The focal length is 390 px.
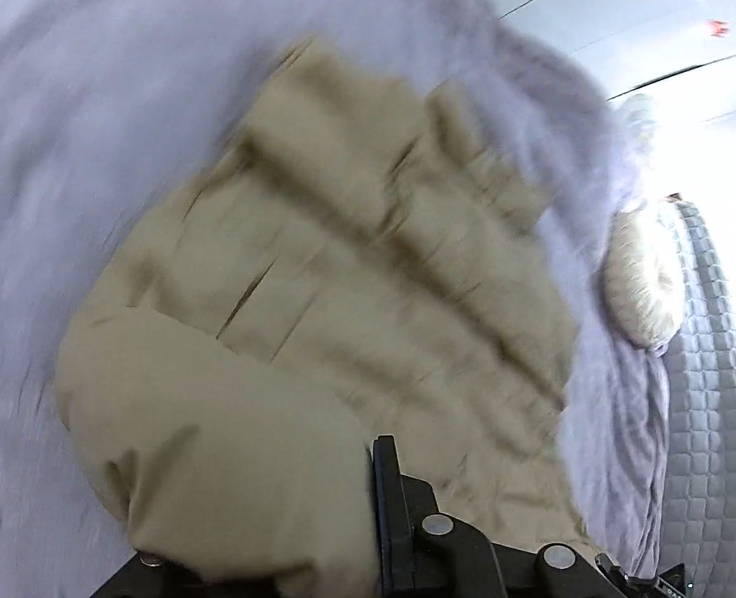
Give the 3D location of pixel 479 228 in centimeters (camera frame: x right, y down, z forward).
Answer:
(11.1, -7.2, 37.7)

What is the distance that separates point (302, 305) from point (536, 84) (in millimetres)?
785

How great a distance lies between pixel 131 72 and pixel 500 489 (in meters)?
0.47

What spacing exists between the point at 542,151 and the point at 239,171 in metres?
0.64

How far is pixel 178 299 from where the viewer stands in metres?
0.18

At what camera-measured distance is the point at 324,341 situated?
0.24 m

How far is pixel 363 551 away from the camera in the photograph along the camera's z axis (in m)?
0.07

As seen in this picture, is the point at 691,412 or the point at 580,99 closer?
the point at 580,99

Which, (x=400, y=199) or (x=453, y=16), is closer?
(x=400, y=199)

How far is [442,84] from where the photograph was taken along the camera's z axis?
0.42 m

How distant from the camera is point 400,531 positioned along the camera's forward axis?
2.88 inches

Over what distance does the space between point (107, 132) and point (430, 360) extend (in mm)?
294

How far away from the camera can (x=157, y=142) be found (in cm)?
22.4

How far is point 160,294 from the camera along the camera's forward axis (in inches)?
7.05

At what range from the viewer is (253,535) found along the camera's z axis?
0.06 meters

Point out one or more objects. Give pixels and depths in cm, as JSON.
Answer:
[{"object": "beige jacket", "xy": [330, 294], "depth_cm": 25.9}]

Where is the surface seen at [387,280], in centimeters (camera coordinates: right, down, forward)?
(1.5, -1.4, 30.8)

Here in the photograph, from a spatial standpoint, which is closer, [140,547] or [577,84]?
[140,547]
